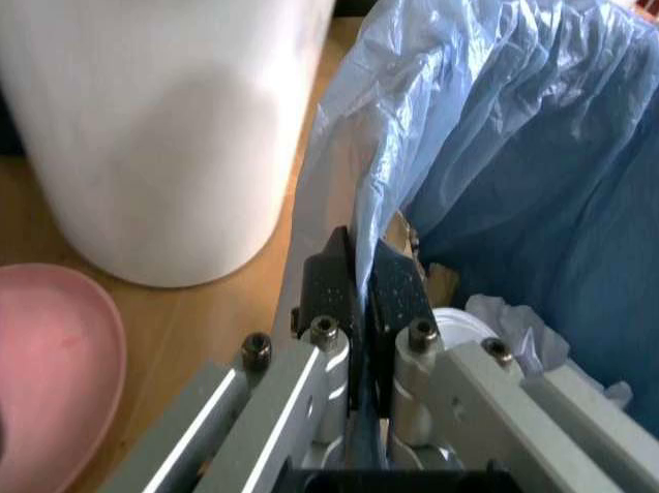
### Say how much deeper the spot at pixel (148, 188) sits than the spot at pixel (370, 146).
8.5 inches

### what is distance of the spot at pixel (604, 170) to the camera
7.3 inches

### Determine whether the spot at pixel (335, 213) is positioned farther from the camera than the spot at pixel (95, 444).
no

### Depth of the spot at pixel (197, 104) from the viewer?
11.3 inches

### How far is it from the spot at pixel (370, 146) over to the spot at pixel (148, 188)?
11.4 inches

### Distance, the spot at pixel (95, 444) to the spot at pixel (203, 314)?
5.8 inches

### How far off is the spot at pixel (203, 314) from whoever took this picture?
16.7 inches

